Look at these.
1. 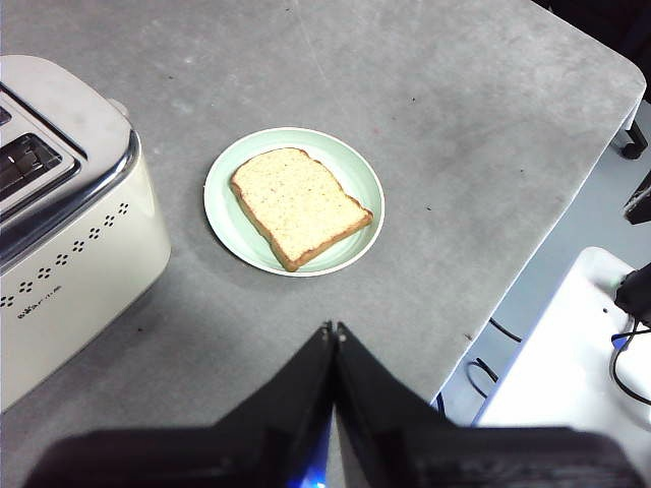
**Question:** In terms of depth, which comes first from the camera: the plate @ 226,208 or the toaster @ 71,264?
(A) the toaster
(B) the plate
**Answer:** A

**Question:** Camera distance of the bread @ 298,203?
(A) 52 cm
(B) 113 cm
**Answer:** A

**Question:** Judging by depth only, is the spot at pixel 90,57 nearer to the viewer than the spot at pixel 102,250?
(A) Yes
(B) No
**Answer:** B

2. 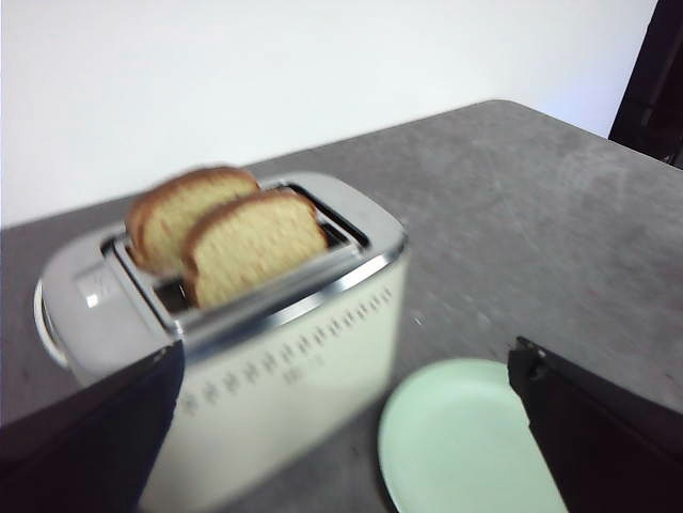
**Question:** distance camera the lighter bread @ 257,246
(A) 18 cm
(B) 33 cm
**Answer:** B

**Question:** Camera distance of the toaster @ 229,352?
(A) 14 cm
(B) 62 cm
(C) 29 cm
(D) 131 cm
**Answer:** C

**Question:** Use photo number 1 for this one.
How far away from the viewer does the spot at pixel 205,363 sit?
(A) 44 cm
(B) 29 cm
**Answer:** A

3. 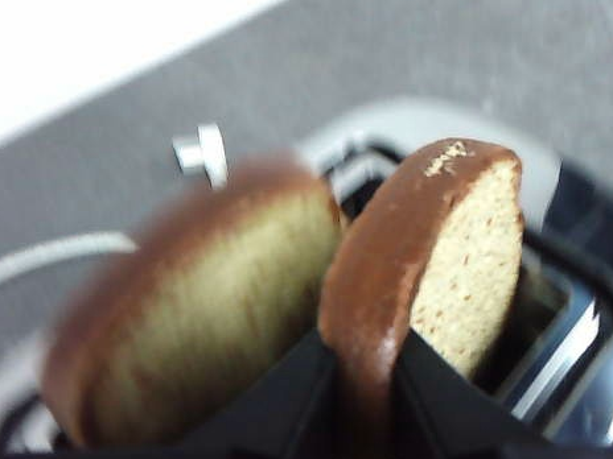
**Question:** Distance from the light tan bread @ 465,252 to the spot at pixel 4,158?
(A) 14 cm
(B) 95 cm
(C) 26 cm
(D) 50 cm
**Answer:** D

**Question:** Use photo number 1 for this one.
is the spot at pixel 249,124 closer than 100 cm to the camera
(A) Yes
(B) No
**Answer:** A

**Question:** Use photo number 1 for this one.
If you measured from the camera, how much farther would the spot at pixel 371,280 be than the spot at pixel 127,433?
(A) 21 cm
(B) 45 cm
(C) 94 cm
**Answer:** B

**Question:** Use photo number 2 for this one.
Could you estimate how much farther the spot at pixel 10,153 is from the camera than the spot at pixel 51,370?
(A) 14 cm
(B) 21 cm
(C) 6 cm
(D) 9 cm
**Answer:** A

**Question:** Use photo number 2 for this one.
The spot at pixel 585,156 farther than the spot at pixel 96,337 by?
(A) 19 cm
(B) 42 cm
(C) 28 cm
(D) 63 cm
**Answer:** D

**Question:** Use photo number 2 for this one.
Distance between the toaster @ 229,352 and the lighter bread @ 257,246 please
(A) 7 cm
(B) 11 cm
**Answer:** A

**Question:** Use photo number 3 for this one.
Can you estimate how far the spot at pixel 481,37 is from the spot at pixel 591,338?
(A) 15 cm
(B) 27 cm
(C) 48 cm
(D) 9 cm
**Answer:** C

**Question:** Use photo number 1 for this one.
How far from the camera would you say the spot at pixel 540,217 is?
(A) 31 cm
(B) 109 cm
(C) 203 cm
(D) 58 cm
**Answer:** D

